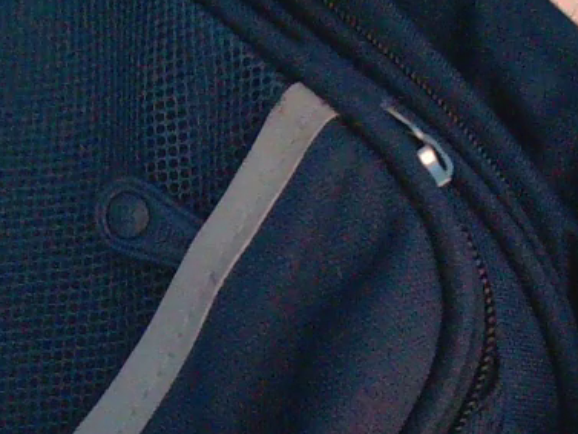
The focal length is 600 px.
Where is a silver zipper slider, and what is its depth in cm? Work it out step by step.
Location: (434, 158)
Opposite edges: (400, 112), (450, 180)
Span in the image = √((450 − 400)² + (180 − 112)²) = 84 px
True span ≈ 1.7 cm
Distance from the camera = focal length × true span ÷ span in the image = 600 × 1.7 ÷ 84 = 12.1 cm
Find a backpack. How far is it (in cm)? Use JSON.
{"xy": [169, 217], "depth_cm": 10.8}
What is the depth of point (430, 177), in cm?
10.9
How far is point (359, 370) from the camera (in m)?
0.098
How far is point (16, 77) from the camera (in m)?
0.120
